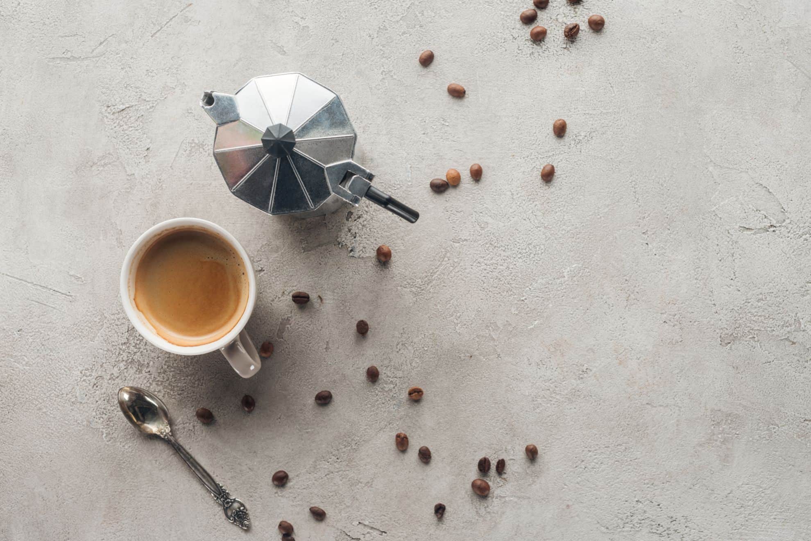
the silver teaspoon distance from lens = 50 centimeters
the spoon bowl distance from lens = 49 centimeters
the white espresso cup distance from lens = 44 centimeters
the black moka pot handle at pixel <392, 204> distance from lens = 41 centimeters
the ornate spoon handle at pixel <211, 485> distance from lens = 50 centimeters
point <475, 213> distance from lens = 50 centimeters
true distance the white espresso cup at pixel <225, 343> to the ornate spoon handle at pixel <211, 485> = 10 centimeters
